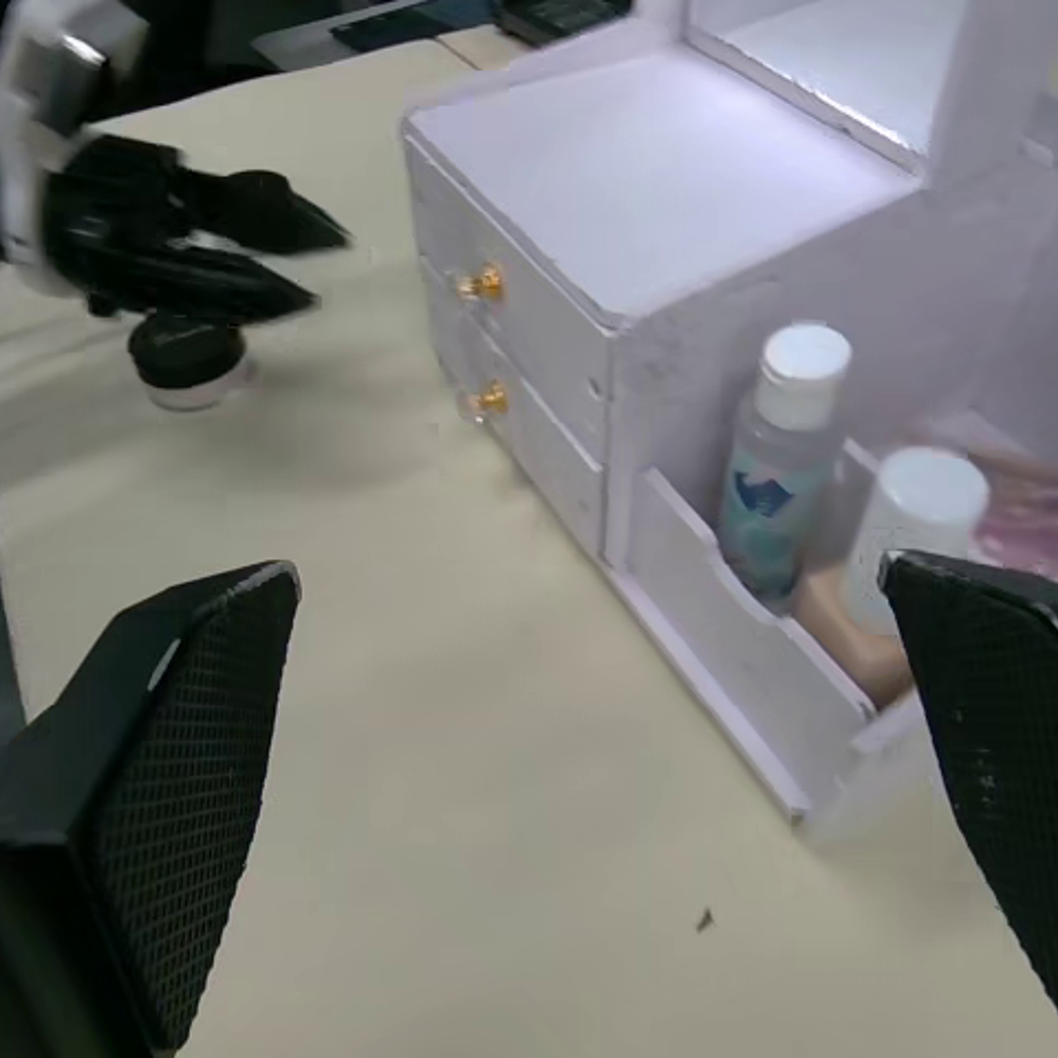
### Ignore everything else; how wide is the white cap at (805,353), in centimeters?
It measures about 2.1 cm.

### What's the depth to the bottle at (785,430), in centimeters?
23.4 cm or so.

